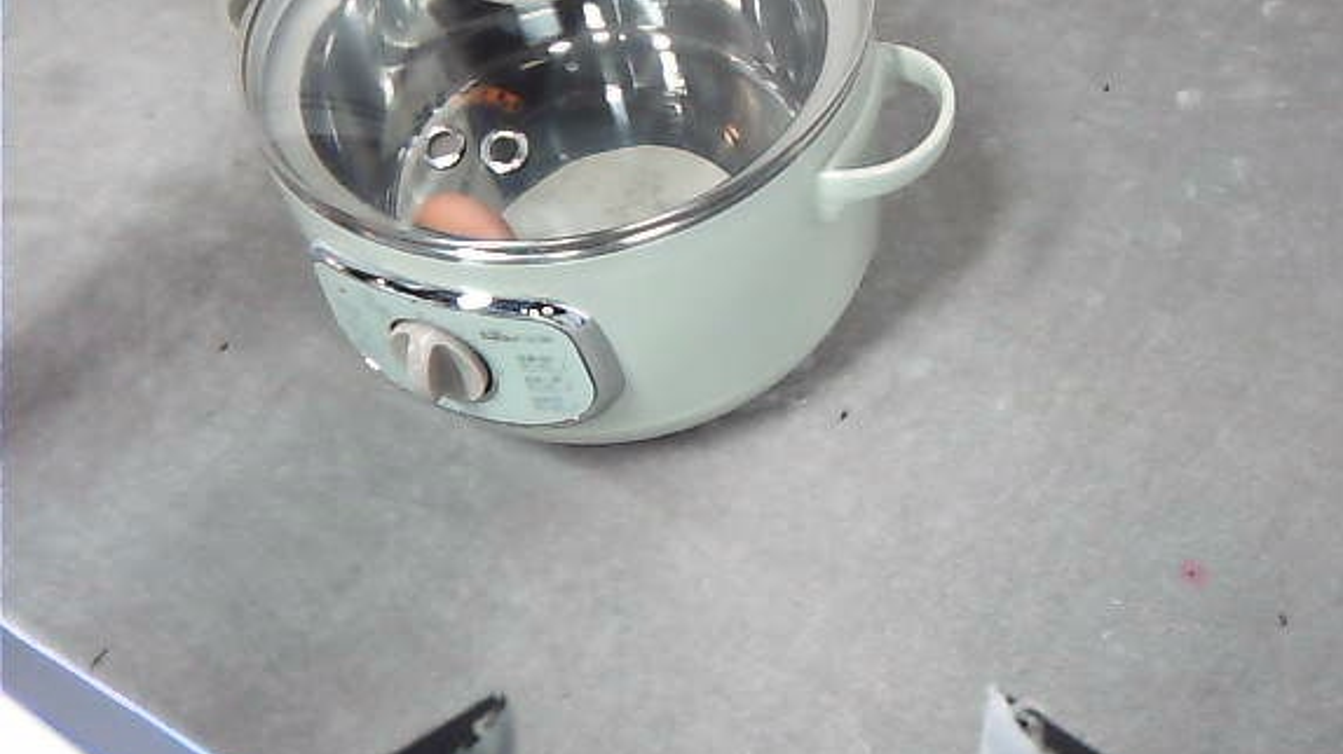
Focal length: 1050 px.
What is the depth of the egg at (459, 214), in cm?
44.5
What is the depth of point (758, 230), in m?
0.37
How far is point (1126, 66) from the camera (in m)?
0.55
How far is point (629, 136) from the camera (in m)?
0.51
